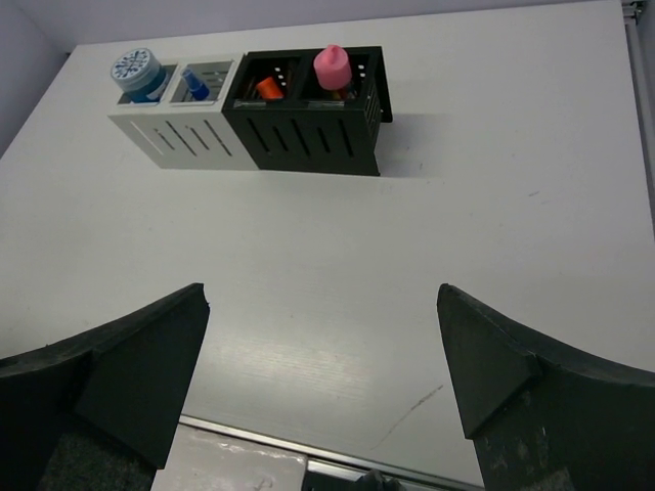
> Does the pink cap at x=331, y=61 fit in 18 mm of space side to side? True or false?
False
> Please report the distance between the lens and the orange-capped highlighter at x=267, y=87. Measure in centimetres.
55.2
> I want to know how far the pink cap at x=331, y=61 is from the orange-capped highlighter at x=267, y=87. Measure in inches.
4.9
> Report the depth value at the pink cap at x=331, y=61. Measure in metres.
0.465
